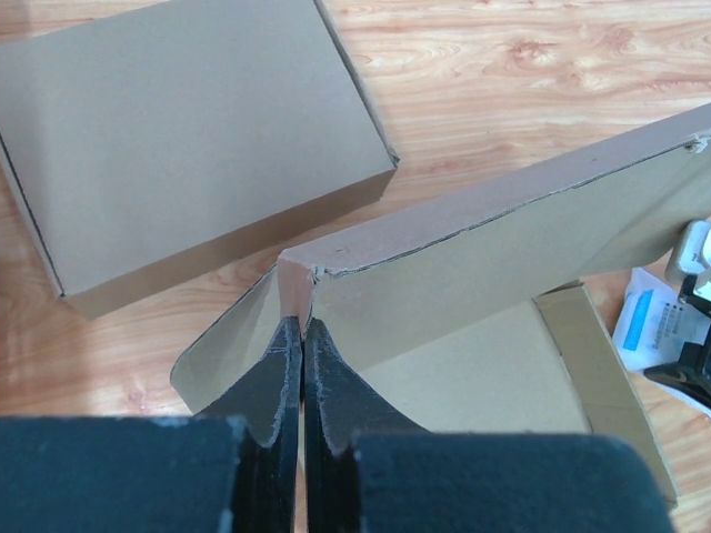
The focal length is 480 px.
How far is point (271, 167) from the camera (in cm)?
35.1
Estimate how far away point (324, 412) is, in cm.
7.9
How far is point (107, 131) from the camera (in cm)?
33.2
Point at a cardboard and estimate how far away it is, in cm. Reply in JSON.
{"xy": [182, 124], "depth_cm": 34.3}
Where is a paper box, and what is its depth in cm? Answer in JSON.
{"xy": [441, 354], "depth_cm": 40.9}
